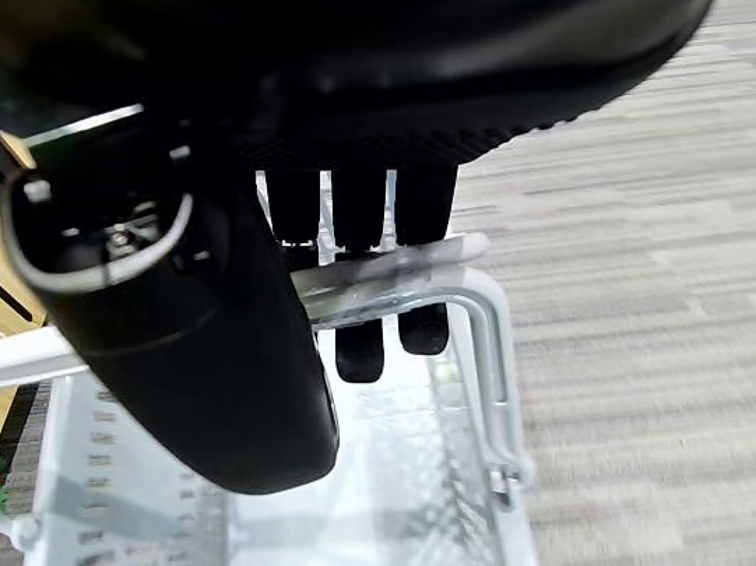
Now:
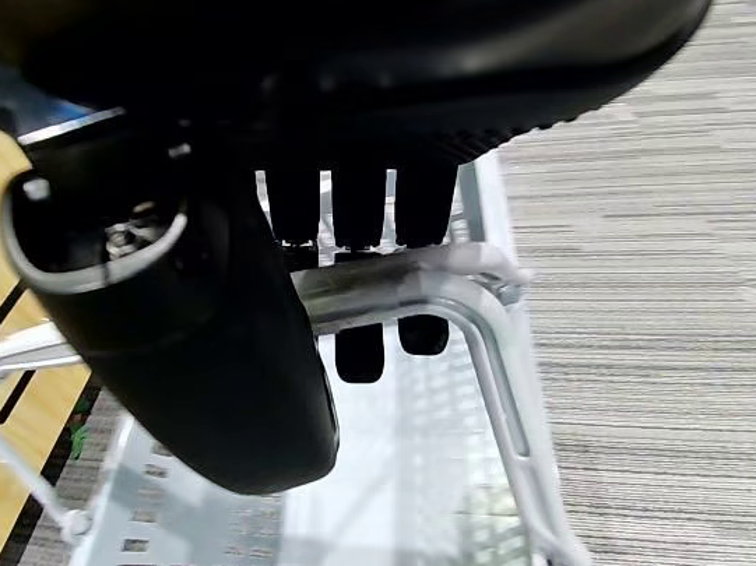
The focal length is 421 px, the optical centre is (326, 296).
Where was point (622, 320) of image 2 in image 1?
[562, 304]
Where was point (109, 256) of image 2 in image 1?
on the gripper
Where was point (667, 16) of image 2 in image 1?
on the gripper
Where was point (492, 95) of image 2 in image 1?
on the gripper
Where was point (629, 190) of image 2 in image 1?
[554, 174]
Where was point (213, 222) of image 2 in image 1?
on the gripper
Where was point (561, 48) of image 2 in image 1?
on the gripper
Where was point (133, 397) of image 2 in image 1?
on the gripper
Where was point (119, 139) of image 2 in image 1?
on the gripper
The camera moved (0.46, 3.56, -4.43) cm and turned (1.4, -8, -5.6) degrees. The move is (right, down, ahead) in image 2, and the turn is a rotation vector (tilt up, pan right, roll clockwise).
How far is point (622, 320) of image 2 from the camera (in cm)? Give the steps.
Same point in image 1: (562, 304)
Lens distortion: small
With the camera's turn undone = (562, 304) rotated by (-1.4, 8, 5.6) degrees = (644, 344)
Disparity in y = 344 − 320 = 24 px
Pixels from centre = 344 − 296 = 48 px
Depth = (focal length × move down − pixels from centre × move ahead) / disparity = (421 × 3.56 − 48 × (-4.43)) / 24 = (1498.76 − (-212.64)) / 24 = 1711.4 / 24 = 71.3 cm
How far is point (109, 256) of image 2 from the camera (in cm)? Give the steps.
Same point in image 1: it moves with the camera, so can't triangulate
Estimated depth ≈ 5.5 cm
